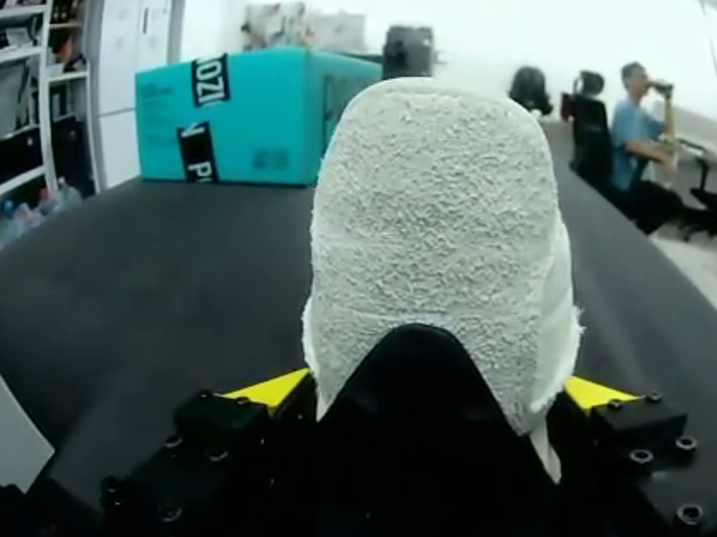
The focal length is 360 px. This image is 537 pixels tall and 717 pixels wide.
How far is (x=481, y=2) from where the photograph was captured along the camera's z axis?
2309mm

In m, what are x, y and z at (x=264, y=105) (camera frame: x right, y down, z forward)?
(-0.113, -0.179, 0.369)

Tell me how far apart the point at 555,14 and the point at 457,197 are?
3.37m

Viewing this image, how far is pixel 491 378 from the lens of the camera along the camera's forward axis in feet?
0.26

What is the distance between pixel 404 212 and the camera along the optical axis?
0.263 feet

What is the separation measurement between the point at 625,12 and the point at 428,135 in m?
3.65

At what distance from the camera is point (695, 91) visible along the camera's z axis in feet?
6.41

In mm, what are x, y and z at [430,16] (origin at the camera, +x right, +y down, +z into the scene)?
(510, -2144, 2489)

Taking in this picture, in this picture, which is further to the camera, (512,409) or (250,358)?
(250,358)

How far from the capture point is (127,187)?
43.9 cm

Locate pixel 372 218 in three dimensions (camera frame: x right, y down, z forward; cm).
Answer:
(0.3, -1.2, 8.2)

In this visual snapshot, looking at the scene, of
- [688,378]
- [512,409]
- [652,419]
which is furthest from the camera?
[688,378]

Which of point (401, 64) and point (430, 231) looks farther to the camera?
point (401, 64)

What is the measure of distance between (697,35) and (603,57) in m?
1.21

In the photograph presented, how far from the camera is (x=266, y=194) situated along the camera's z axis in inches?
15.34

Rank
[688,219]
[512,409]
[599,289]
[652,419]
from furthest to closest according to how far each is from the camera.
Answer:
[688,219] > [599,289] > [512,409] > [652,419]

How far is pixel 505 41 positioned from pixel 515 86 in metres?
0.42

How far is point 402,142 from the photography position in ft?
0.26

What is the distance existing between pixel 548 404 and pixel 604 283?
186 millimetres

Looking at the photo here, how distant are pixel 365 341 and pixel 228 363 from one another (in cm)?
10.4

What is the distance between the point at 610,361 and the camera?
14.8 centimetres

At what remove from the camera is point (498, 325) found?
79 millimetres

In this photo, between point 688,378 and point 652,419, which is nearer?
point 652,419
